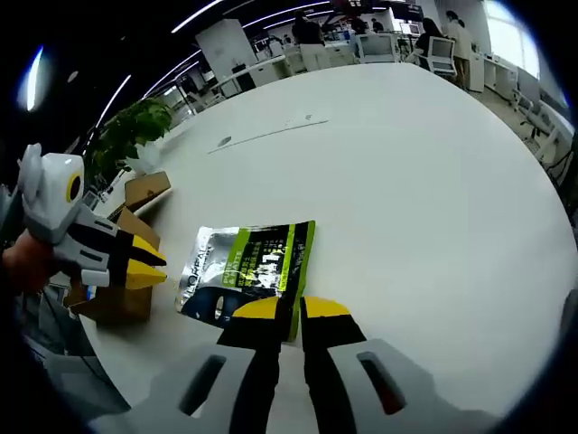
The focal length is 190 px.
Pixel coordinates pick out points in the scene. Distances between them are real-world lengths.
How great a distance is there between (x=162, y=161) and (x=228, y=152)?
0.417 metres

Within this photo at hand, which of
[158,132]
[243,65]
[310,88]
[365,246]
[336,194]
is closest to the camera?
[365,246]

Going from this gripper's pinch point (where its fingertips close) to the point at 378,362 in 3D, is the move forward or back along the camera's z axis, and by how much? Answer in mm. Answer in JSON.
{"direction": "back", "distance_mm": 83}

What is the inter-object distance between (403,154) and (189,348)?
0.355 meters

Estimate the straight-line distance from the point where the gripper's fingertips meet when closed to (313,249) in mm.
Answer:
58

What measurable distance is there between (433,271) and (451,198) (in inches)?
3.60

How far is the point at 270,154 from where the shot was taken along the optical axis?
313mm

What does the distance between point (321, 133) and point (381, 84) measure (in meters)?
0.314

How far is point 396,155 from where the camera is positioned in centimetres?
21.8

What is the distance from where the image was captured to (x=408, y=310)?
0.116 m

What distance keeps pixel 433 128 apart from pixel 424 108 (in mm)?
93

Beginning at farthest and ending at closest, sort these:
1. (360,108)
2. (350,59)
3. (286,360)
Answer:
(350,59), (360,108), (286,360)

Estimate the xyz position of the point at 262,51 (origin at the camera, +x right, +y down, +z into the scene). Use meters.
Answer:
(-0.735, -4.353, 3.669)

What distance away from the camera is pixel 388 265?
0.145 metres

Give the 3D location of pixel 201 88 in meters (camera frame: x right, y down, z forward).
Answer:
(-2.629, -3.753, 4.331)

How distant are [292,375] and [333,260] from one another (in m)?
0.110

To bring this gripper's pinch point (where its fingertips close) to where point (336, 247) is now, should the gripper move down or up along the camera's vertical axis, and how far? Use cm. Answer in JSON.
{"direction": "up", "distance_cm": 2.4}

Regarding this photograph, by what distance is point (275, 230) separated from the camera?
8.09 inches

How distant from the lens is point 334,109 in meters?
0.352

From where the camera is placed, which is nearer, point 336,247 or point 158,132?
point 336,247

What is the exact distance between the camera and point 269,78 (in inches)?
93.84

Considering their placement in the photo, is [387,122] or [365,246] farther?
[387,122]

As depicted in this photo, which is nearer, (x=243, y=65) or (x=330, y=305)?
(x=330, y=305)

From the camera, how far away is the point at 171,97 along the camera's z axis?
4.150m

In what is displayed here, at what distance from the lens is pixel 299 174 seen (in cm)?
25.4

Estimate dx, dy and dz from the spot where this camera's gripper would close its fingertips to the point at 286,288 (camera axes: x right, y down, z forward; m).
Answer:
(-0.014, 0.012, 0.033)

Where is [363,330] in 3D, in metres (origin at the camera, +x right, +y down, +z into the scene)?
(0.058, 0.091, 0.120)
